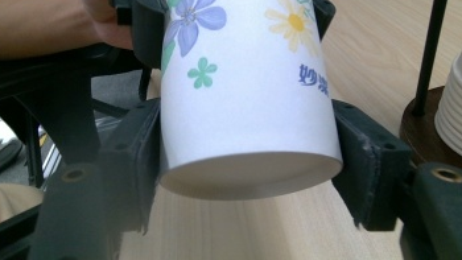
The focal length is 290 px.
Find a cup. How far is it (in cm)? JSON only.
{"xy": [242, 75], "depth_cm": 6.8}
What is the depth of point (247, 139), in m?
0.063
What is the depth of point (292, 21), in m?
0.075
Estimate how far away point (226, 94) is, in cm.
6.7
